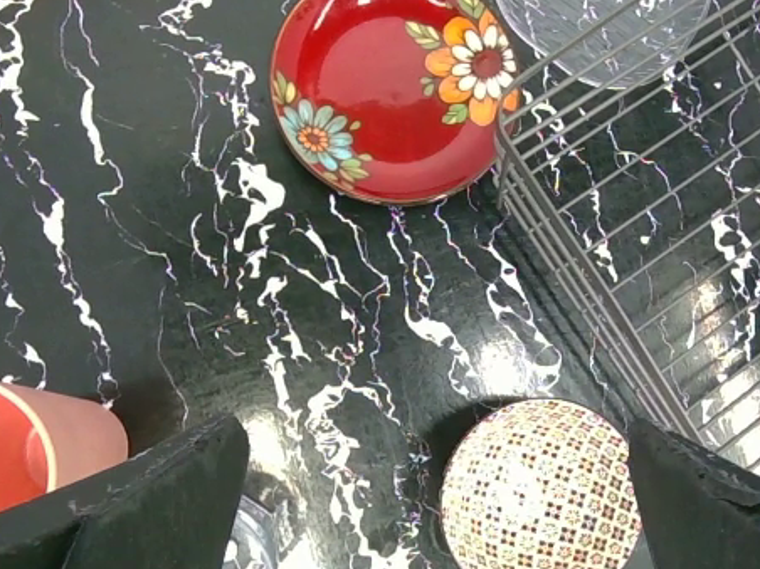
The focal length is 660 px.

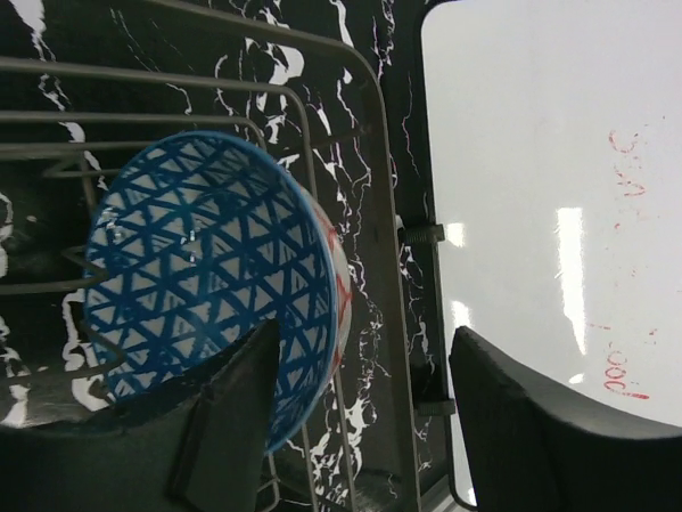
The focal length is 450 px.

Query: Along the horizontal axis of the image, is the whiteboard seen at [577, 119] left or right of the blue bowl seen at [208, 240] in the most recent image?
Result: right
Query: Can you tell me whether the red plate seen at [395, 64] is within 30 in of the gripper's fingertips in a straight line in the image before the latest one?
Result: yes
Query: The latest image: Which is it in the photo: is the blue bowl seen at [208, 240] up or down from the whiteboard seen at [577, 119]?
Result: down
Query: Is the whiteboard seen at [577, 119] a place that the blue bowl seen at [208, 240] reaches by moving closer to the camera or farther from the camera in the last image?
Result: farther
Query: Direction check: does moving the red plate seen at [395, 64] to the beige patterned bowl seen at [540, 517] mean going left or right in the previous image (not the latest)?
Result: right
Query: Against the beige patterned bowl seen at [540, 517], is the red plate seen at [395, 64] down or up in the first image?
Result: up
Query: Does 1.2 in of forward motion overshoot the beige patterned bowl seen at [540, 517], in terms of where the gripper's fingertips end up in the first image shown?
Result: no
